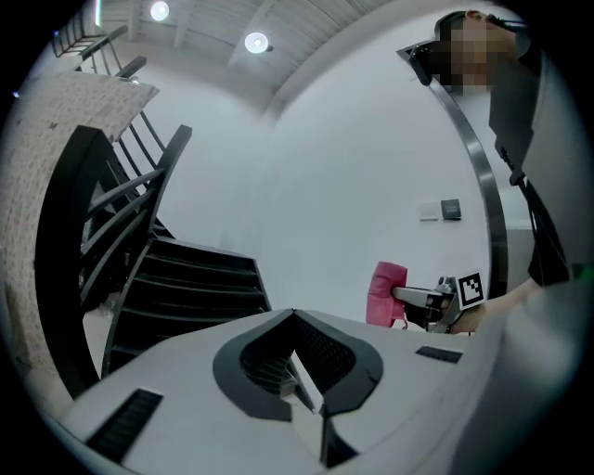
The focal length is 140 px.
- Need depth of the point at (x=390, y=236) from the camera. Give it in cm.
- Around 60.5 centimetres.
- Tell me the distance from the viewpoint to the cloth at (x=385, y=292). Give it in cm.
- I'd say 27.1 centimetres.
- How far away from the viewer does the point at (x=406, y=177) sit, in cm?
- Roughly 58.2 centimetres.
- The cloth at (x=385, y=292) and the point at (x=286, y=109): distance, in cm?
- It comes to 376.7 centimetres.
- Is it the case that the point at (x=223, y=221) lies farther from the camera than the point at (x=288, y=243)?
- Yes
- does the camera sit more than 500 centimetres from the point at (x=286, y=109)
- No
